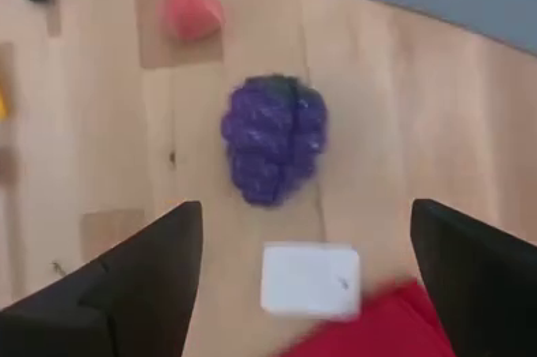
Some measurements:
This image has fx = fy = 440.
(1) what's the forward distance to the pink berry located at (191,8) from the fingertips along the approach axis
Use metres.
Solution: 0.126 metres.
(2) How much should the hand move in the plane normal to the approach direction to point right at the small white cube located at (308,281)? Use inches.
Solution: Right by 0.4 inches; down by 3.6 inches.
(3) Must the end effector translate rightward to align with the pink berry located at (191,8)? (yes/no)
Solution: No.
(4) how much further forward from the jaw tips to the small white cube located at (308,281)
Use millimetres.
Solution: 89 millimetres.
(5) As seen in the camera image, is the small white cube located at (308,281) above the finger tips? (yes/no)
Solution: No.
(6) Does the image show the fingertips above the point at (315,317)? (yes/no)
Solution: Yes.
